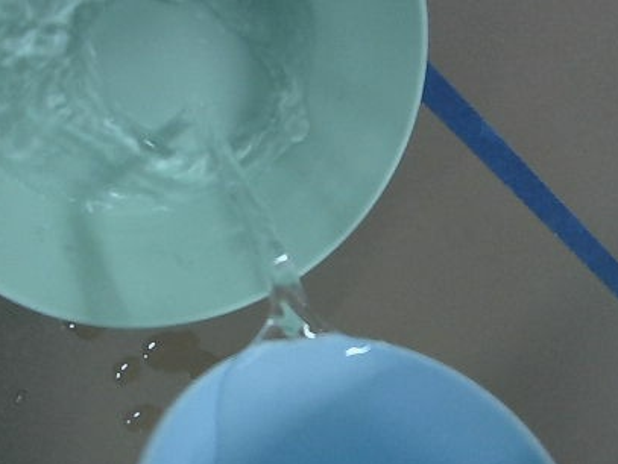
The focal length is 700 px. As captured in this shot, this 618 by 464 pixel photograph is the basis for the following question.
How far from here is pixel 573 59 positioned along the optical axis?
24.0 centimetres

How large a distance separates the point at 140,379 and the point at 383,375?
10.5cm

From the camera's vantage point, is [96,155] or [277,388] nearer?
[277,388]

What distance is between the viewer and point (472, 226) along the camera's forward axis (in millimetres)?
254

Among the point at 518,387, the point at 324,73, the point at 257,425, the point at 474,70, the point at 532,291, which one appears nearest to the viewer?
the point at 257,425

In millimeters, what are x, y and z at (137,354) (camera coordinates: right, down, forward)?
(-55, 40, 223)

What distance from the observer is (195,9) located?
180 mm

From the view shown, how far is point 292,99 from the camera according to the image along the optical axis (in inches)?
7.62

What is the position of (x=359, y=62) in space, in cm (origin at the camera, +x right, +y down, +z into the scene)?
(1.3, -4.3, 17.9)

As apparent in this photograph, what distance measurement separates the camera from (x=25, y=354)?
208mm

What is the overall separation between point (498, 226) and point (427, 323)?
0.044 m

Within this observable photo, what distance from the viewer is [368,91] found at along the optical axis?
7.04 inches

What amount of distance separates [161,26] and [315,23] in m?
0.040

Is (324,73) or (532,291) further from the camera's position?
(532,291)

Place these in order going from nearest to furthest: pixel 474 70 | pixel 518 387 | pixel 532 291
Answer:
pixel 474 70 < pixel 532 291 < pixel 518 387

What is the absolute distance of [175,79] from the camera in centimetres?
18.6

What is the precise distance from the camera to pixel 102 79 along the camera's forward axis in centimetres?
17.8

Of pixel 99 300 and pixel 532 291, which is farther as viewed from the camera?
pixel 532 291

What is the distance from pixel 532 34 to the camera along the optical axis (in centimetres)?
22.9

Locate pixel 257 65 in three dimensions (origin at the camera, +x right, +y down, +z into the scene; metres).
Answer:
(-0.014, -0.046, 0.191)

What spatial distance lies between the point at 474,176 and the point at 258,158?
0.085 m

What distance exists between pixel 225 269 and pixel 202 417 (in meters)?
0.051

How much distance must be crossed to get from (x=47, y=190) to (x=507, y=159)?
0.153m
